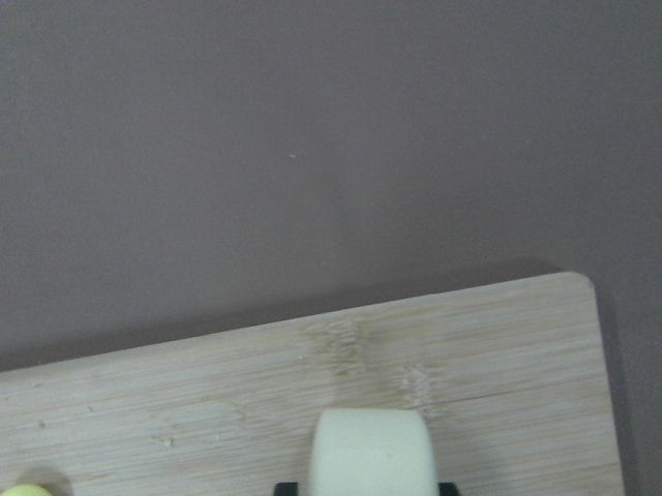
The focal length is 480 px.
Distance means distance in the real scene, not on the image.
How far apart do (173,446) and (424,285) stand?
10.4cm

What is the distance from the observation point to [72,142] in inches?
6.96

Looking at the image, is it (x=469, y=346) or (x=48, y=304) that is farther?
(x=48, y=304)

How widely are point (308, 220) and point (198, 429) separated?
0.08 metres

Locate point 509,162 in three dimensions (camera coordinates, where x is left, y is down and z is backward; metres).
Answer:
(-0.064, -0.032, -0.173)

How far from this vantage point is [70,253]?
180mm

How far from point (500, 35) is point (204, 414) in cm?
16.8

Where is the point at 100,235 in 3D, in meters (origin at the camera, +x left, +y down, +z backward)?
(0.086, -0.006, -0.179)

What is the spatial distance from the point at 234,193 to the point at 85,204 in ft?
0.18

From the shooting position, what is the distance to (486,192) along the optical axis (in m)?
0.17

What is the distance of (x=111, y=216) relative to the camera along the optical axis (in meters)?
0.18

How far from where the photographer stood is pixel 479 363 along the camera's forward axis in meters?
0.16

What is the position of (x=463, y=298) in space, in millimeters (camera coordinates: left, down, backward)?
(-44, 16, -160)

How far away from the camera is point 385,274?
17.7 centimetres

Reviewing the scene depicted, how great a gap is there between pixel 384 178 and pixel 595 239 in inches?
3.13

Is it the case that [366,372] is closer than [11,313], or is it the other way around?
[366,372]

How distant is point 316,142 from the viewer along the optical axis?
0.17m

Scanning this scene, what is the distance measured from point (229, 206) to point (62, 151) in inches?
2.55

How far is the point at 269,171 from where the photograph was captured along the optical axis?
0.17m

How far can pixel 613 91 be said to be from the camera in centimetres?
17.0
